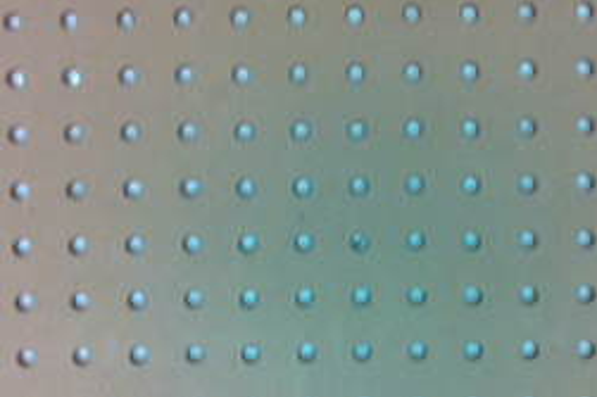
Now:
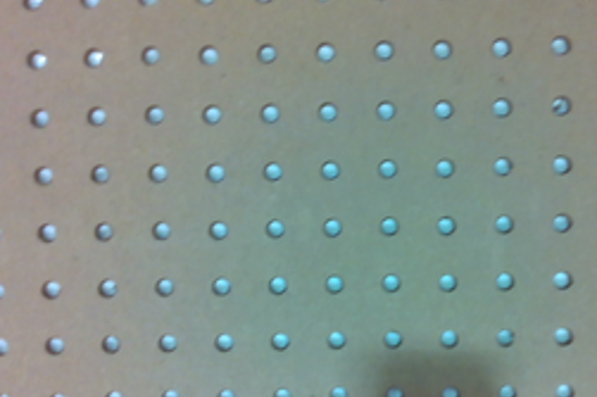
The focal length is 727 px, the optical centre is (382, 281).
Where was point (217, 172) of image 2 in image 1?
[28, 301]
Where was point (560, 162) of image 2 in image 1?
[360, 295]
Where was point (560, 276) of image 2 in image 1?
out of view
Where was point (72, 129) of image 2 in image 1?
out of view
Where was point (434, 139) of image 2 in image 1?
[238, 271]
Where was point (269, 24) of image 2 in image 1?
[77, 160]
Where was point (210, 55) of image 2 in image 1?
[20, 188]
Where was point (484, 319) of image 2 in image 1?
out of view
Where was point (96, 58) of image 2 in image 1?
out of view
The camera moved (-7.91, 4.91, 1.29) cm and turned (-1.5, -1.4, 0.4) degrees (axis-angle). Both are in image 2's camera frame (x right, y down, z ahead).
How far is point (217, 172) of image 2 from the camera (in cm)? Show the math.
In image 1: (28, 301)
Lens distortion: small
Without the rotation = (28, 301) rotated by (1.5, 1.4, -0.4) degrees = (50, 284)
Parallax in x = 50 - 217 = -167 px
Pixels from centre = 50 - 382 = -332 px
Depth = (focal length * move right - pixels from centre * move ahead) / parallax = (727 * (-7.91) - (-332) * 1.29) / (-167) = (-5750.57 - (-428.28)) / (-167) = -5322.29 / (-167) = 31.9 cm
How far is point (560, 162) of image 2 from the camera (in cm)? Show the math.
In image 1: (360, 295)
Lens distortion: small
Without the rotation = (360, 295) rotated by (1.5, 1.4, -0.4) degrees = (378, 276)
Parallax in x = 378 - 560 = -182 px
Pixels from centre = 378 - 382 = -4 px
Depth = (focal length * move right - pixels from centre * move ahead) / parallax = (727 * (-7.91) - (-4) * 1.29) / (-182) = (-5750.57 - (-5.16)) / (-182) = -5745.41 / (-182) = 31.6 cm
